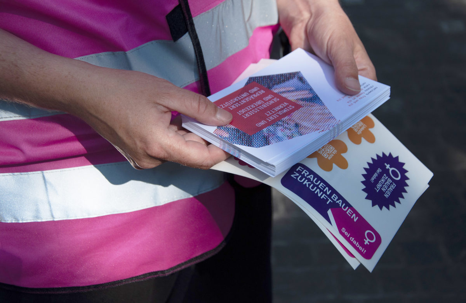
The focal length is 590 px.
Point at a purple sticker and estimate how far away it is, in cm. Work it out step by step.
Pixel: (332, 208)
Edges: (289, 168), (376, 249)
Apparent size = √((376 − 289)² + (249 − 168)²) = 119 px
Physical size ≈ 11.4 cm
Depth = focal length × physical size / apparent size = 590 × 11.4 / 119 = 56.5 cm
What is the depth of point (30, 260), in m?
0.577
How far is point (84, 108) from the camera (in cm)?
53.7
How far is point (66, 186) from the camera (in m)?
0.578
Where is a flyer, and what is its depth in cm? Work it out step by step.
Pixel: (352, 187)
Edges: (214, 168), (419, 195)
Apparent size = √((419 − 214)² + (195 − 168)²) = 207 px
Physical size ≈ 20.6 cm
Depth = focal length × physical size / apparent size = 590 × 20.6 / 207 = 58.7 cm
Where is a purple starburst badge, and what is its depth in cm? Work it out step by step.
Pixel: (385, 181)
Edges: (381, 209), (388, 153)
Apparent size = √((388 − 381)² + (209 − 153)²) = 56 px
Physical size ≈ 5.9 cm
Depth = focal length × physical size / apparent size = 590 × 5.9 / 56 = 62.2 cm
